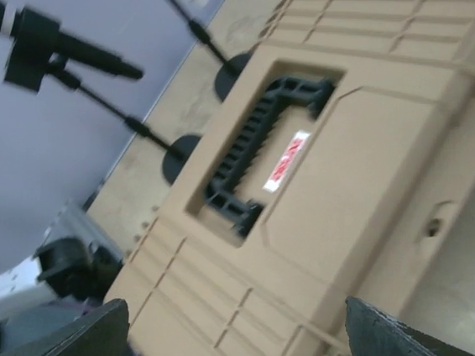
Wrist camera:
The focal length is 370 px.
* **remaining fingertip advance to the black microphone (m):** 0.352
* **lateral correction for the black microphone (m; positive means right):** -0.187
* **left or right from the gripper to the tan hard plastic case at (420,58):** right
